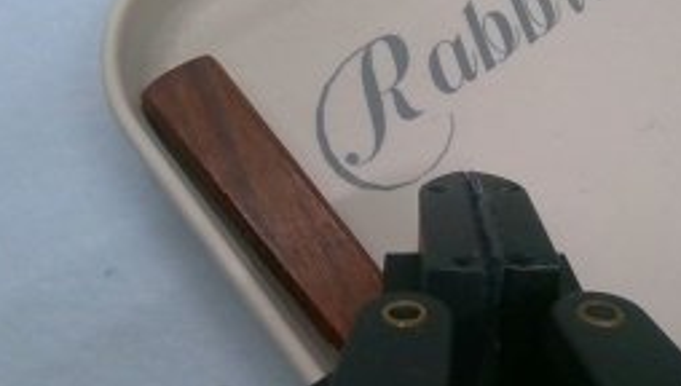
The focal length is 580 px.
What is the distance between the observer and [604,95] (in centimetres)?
12.8

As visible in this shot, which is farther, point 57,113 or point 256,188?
point 57,113

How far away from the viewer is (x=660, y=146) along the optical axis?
124mm

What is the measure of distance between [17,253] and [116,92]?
0.036 metres

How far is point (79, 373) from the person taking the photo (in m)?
0.106

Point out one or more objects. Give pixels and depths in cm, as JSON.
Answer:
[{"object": "brown wooden handle", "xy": [253, 197], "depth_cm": 10.3}]

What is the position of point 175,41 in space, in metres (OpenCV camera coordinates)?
(-0.034, -0.031, 0.127)

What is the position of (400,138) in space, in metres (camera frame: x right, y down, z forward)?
(0.013, -0.011, 0.123)

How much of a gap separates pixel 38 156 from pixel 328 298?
0.067m

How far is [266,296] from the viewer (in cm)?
10.2

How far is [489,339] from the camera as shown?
0.077 metres

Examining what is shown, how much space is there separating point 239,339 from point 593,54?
0.330 feet

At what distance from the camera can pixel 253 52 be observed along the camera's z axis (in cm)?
12.9

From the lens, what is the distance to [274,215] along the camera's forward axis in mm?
102

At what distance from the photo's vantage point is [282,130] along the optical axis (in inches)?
4.81

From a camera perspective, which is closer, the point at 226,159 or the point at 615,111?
the point at 226,159
